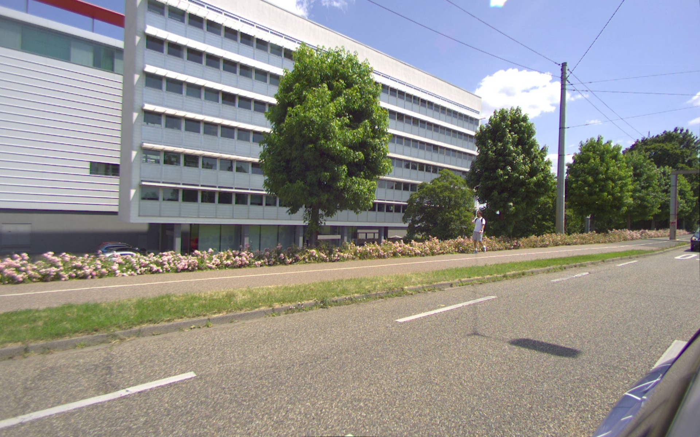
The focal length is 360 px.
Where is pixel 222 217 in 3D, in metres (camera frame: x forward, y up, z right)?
(38.25, -0.29, -13.03)

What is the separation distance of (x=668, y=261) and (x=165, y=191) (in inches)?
1447

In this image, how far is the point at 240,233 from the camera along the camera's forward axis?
137 ft

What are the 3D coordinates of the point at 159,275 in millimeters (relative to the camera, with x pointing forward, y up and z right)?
(9007, -1456, -4612)

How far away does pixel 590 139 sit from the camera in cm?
2811

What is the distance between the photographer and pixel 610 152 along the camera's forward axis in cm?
2638

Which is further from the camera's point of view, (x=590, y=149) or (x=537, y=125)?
(x=590, y=149)

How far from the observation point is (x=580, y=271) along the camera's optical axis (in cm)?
1102

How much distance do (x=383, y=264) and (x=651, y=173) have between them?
3546cm

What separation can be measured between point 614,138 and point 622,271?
21107 millimetres

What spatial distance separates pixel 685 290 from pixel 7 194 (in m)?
55.3

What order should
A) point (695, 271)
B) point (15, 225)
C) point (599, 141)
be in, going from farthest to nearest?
1. point (15, 225)
2. point (599, 141)
3. point (695, 271)

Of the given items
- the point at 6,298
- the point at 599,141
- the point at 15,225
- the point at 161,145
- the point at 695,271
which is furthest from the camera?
the point at 15,225

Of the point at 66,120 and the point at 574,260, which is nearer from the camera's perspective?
the point at 574,260

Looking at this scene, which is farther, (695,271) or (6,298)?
(695,271)

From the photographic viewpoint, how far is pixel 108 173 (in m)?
46.1

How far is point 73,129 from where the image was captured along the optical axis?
43.7 meters

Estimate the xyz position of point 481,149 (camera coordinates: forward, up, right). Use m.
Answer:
(19.89, 3.42, 7.47)

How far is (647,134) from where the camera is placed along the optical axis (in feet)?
193

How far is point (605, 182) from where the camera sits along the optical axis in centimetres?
2582

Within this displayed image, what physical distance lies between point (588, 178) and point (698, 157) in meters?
43.5

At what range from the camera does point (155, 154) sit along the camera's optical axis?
34131 mm

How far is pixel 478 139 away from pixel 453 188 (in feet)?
57.3
